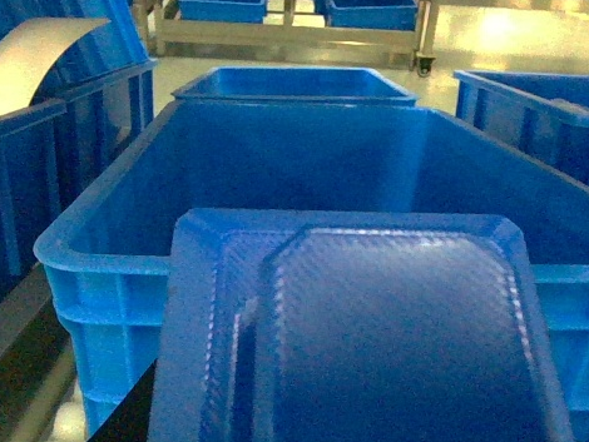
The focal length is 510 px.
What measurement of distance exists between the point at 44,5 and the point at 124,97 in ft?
0.803

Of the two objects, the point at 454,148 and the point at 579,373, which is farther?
the point at 454,148

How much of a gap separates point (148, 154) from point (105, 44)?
47.6 cm

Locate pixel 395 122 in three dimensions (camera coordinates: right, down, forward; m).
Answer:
(0.119, -0.118, 0.608)

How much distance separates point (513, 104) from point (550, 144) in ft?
0.434

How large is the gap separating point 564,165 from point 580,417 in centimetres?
44.7

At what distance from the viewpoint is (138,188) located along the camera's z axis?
14.25 inches

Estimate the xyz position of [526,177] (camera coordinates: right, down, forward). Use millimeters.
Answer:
(180, -34, 397)

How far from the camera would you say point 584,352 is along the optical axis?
241 millimetres

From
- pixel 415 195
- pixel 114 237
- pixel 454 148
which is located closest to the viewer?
pixel 114 237

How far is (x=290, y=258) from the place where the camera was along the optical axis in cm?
7.2

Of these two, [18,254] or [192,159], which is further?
[192,159]

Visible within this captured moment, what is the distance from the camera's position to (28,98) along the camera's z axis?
1.687 ft

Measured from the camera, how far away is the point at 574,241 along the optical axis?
1.106 ft

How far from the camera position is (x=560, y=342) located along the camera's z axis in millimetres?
242

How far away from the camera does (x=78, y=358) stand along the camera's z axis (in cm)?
23.1

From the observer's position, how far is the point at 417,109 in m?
0.608

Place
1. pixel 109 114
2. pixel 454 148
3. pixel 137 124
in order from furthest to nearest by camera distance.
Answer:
pixel 137 124 → pixel 109 114 → pixel 454 148

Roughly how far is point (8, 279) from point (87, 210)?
11.31 inches

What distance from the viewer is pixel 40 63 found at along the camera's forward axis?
1.731 feet

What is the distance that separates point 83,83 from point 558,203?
1.895 feet

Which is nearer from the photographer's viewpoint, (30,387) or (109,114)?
(30,387)

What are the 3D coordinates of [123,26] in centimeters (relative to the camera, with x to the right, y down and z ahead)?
(-30.5, -34.6, 89.2)
